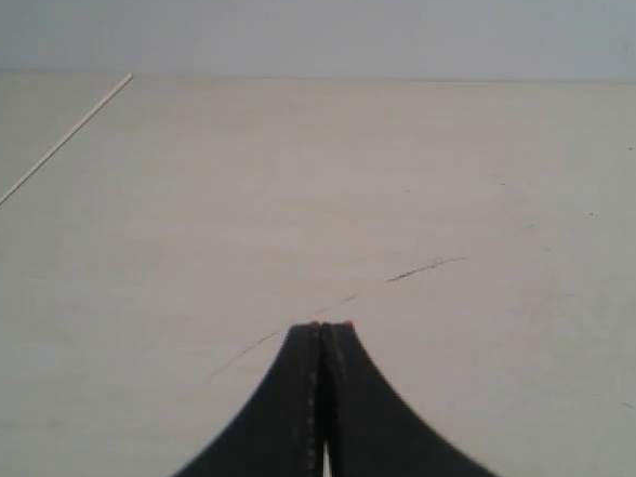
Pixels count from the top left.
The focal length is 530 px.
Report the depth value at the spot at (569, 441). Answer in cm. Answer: 28.4 centimetres from the camera.
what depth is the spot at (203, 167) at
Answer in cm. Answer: That's 51.5 centimetres.
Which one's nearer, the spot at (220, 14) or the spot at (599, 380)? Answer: The spot at (599, 380) sits closer.
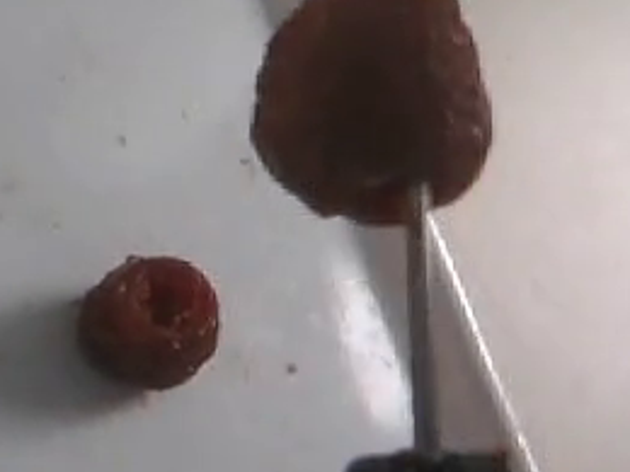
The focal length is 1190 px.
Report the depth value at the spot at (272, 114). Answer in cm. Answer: 11.6 centimetres from the camera.
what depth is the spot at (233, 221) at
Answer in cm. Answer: That's 28.3 centimetres.
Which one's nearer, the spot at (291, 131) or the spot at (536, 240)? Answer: The spot at (291, 131) sits closer.
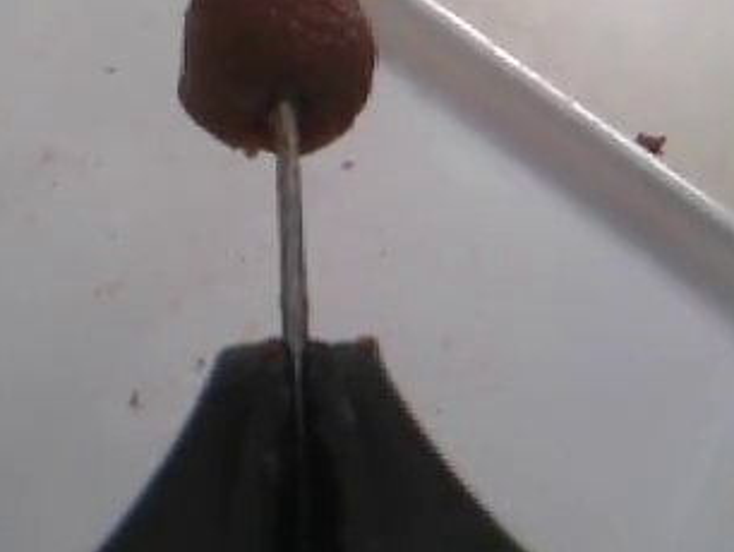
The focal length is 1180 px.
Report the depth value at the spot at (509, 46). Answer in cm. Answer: 33.1 centimetres from the camera.
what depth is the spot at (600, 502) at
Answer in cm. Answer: That's 28.6 centimetres.
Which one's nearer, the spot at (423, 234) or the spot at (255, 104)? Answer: The spot at (255, 104) sits closer.
